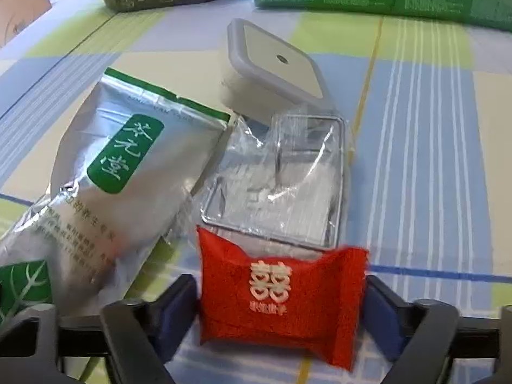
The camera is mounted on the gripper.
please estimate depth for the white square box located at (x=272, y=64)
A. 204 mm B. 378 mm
A.
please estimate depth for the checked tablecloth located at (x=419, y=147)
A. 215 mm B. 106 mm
A.
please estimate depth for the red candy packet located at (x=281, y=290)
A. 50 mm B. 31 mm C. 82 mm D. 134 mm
D.
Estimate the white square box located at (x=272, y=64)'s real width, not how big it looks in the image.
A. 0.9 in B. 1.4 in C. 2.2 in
C.
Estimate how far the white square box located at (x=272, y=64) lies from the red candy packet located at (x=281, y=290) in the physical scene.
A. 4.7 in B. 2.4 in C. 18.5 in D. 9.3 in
A.
